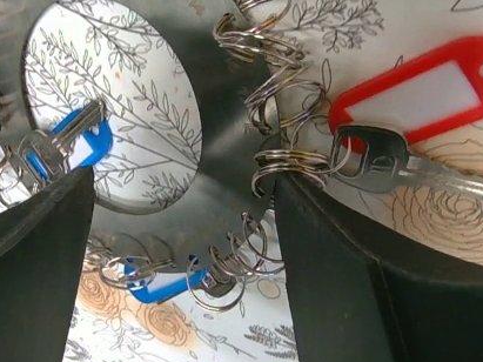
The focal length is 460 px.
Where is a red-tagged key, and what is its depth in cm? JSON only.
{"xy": [465, 81], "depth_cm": 11.5}
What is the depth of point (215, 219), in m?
0.168
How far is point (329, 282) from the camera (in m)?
0.090
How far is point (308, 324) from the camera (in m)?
0.106
